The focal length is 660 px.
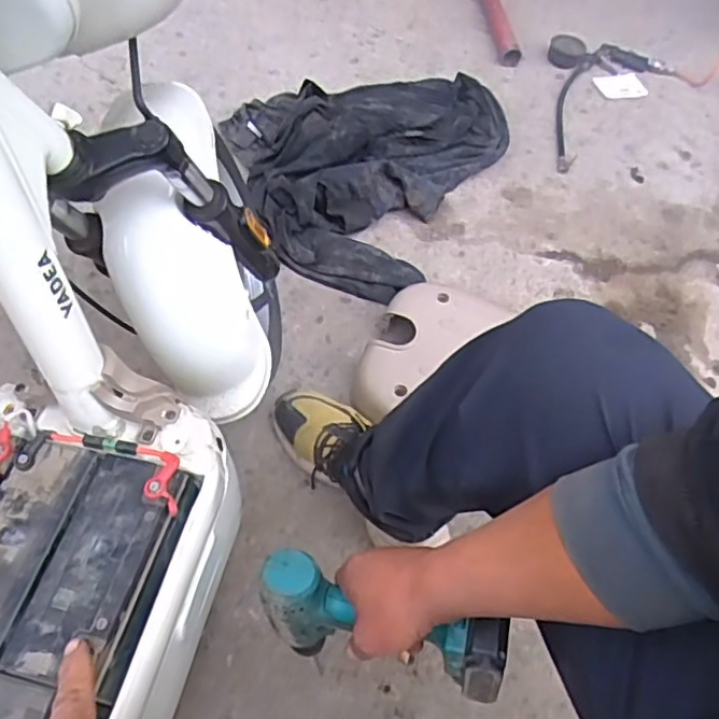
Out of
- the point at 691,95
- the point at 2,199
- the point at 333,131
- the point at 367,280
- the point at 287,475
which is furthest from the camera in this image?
the point at 691,95

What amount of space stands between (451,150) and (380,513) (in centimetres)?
76.3

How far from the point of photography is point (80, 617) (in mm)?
485

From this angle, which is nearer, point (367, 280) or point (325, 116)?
point (367, 280)

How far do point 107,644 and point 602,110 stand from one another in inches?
50.64

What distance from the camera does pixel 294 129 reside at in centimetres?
116.8

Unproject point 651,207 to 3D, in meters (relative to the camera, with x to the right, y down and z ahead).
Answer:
(0.516, -0.269, 1.168)

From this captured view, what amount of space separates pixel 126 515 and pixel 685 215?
1.07 meters

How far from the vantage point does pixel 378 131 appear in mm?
1238

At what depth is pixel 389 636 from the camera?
0.47 meters

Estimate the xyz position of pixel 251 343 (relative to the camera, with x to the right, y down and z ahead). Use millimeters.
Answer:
(-119, -17, 726)

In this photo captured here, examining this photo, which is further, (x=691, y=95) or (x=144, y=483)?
(x=691, y=95)

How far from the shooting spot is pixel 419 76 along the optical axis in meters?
1.40

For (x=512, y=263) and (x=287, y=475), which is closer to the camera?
(x=287, y=475)

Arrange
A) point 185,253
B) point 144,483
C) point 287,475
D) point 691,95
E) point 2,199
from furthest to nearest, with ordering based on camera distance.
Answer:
point 691,95
point 287,475
point 185,253
point 144,483
point 2,199

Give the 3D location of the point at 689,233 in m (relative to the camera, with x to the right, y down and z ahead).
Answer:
(0.575, -0.220, 1.152)

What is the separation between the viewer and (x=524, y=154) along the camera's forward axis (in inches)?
48.29

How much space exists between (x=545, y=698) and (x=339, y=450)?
1.179 ft

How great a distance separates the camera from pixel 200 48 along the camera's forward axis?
1485 mm

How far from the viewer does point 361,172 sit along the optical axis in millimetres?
1091

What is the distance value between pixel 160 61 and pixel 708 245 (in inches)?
46.06

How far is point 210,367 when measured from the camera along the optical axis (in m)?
0.73

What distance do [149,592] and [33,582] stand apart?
0.280ft
